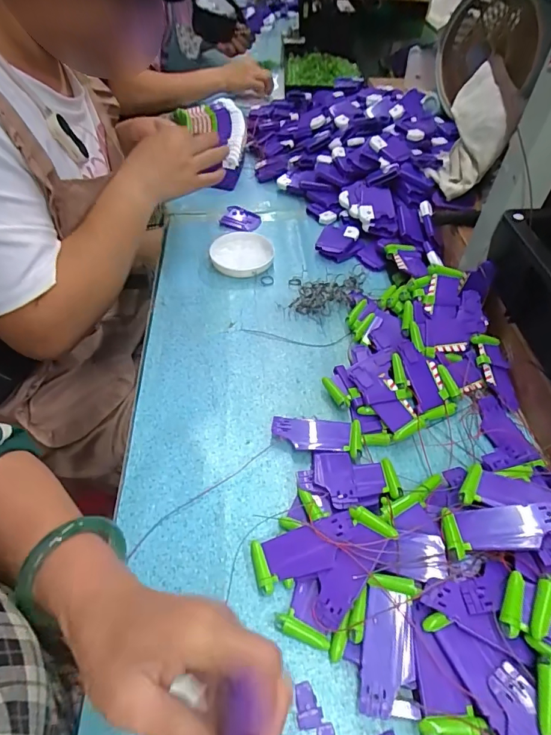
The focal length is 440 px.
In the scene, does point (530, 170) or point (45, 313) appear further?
point (45, 313)

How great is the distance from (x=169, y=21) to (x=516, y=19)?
0.796m

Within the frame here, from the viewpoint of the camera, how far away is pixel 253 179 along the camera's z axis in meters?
0.824

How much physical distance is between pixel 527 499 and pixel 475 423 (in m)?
0.116

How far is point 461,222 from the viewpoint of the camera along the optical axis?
0.601 meters

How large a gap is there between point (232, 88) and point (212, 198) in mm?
459

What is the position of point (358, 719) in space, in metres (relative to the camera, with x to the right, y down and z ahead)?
(0.059, 0.248, 0.307)

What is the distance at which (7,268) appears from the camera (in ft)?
1.520

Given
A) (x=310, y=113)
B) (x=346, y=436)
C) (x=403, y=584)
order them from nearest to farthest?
(x=403, y=584), (x=346, y=436), (x=310, y=113)

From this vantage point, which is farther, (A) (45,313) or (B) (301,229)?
(B) (301,229)

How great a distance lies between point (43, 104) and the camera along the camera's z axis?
51.3cm

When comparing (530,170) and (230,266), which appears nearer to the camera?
(530,170)

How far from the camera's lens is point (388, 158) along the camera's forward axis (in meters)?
0.704

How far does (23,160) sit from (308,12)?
0.918m

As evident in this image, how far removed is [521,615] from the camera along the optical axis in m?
0.300

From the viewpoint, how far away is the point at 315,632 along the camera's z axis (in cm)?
33.5

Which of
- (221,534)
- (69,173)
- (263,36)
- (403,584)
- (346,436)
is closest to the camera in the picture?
(403,584)

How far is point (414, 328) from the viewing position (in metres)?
0.508

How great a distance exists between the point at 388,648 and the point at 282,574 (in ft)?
0.306

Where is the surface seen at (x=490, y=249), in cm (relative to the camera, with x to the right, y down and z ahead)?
(24.6, -13.5, 49.8)

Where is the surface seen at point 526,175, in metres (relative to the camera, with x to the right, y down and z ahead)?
(0.249, -0.191, 0.432)

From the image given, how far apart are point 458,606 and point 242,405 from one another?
0.887 feet

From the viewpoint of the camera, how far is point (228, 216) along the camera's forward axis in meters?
0.726
